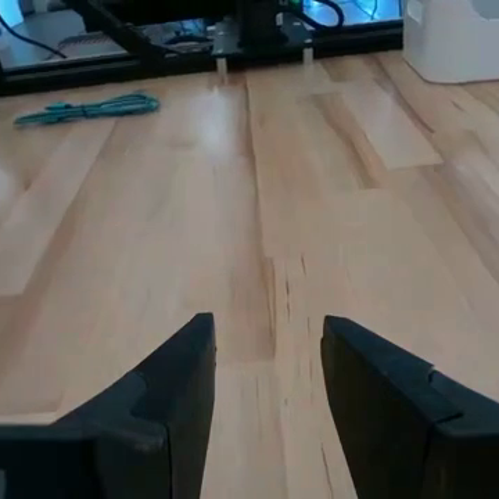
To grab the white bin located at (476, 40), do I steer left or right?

Right

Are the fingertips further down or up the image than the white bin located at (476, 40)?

Down

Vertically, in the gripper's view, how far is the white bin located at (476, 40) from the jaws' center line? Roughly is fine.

Up by 4 in

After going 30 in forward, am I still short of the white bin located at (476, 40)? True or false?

False

